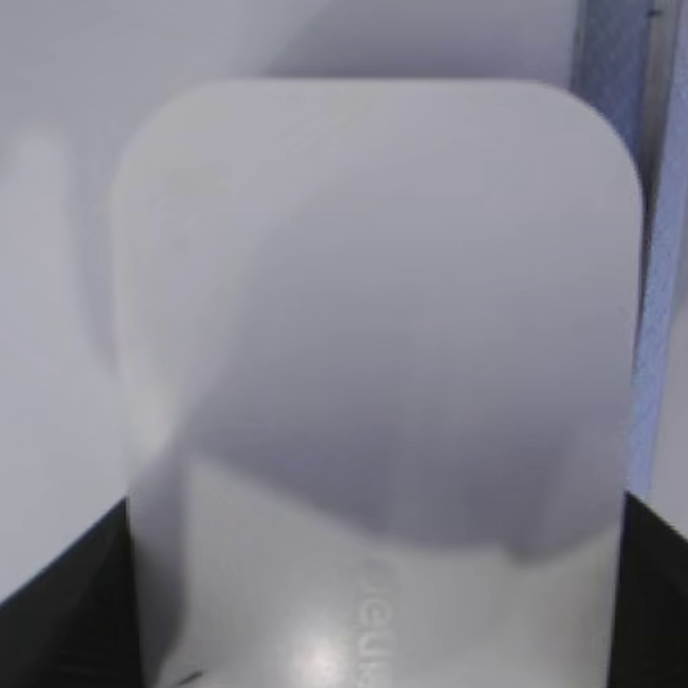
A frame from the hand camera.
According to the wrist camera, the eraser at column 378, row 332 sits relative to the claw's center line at 37 mm up.
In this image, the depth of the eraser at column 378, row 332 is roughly 96 mm.
